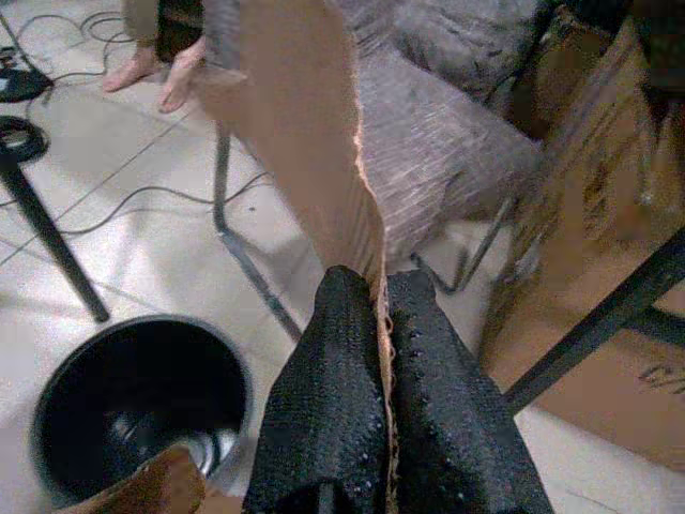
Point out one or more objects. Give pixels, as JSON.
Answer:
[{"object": "brown cardboard strip", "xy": [305, 138]}]

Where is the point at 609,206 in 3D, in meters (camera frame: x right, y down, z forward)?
(0.373, -0.064, 0.597)

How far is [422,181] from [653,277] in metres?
0.297

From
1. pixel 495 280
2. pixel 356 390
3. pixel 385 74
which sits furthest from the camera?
pixel 495 280

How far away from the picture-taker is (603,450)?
2.776 ft

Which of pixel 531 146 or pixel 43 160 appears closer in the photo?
pixel 531 146

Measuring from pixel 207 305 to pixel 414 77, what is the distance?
612 mm

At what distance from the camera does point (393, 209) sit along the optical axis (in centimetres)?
56.0

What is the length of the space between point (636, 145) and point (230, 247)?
79.3 centimetres

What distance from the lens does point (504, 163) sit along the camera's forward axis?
0.668 m

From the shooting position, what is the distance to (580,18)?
1.216 m

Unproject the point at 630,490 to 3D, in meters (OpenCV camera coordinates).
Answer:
(0.544, 0.447, 0.809)

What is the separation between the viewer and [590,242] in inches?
23.94

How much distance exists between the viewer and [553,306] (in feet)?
2.173

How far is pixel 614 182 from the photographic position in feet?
2.006

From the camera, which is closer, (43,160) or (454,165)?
(454,165)

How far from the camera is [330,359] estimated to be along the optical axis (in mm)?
64

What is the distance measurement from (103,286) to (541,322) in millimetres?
847
